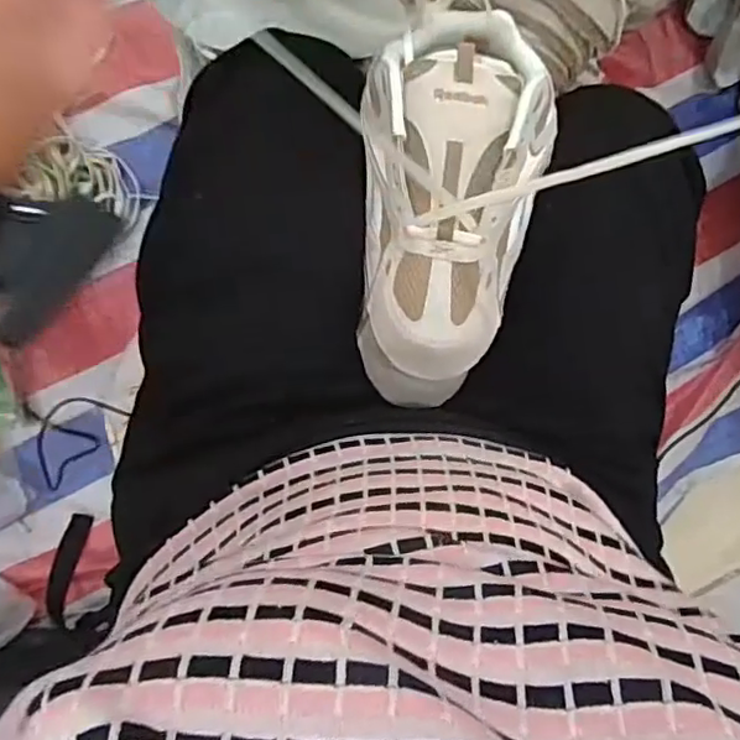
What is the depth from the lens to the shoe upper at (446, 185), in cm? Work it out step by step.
Edges: (451, 9), (449, 399)
Actual size across the view ≈ 26.6 cm
Size in the image = √((451 − 449)² + (399 − 9)²) = 390 px
Focal length ≈ 710 px
Distance from the camera = focal length × actual size / size in the image = 710 × 26.6 / 390 = 48.4 cm
